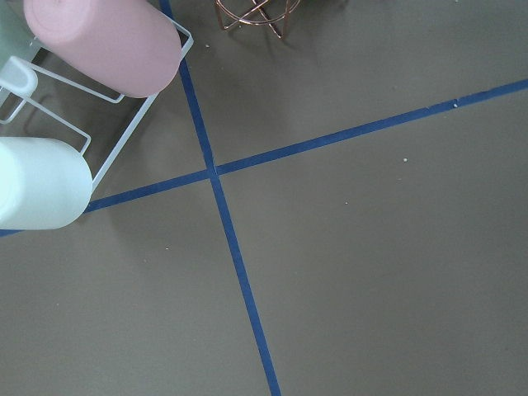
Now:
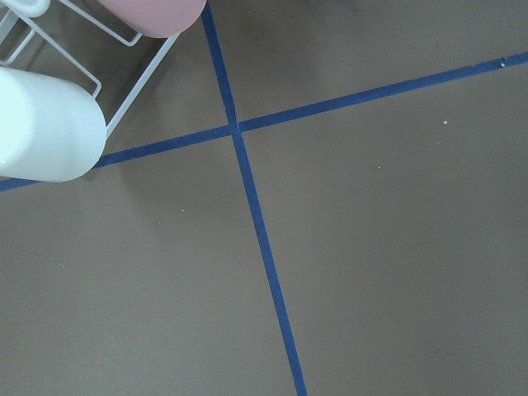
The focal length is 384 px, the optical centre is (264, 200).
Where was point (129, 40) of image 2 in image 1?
[115, 98]
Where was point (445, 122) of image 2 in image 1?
[405, 159]
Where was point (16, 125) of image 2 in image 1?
[8, 185]
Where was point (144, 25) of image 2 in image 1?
[125, 89]
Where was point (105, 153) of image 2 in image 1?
[94, 199]
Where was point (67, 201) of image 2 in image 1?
[61, 244]
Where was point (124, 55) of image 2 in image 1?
[112, 110]
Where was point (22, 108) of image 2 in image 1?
[14, 170]
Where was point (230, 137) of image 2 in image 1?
[208, 180]
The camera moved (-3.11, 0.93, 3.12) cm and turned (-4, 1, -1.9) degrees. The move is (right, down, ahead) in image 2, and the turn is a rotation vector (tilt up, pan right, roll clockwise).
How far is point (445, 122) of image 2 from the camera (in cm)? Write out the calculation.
In image 1: (405, 159)
Lens distortion: small
Corrected for the turn = (405, 159) rotated by (4, -1, 1.9) degrees = (400, 137)
Shift in x = 400 - 445 = -45 px
Pixels from centre = 400 - 264 = 136 px
Depth = (focal length * move right - pixels from centre * move ahead) / shift = (384 * (-3.11) - 136 * 3.12) / (-45) = (-1194.24 - 424.32) / (-45) = -1618.56 / (-45) = 36.0 cm
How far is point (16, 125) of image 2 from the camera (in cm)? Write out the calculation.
In image 1: (8, 185)
Lens distortion: small
Corrected for the turn = (8, 185) rotated by (4, -1, 1.9) degrees = (-2, 149)
Shift in y = 149 - 125 = 24 px
Pixels from centre = 149 - 200 = -51 px
Depth = (focal length * move down - pixels from centre * move ahead) / shift = (384 * 0.93 - (-51) * 3.12) / 24 = (357.12 - (-159.12)) / 24 = 516.24 / 24 = 21.5 cm
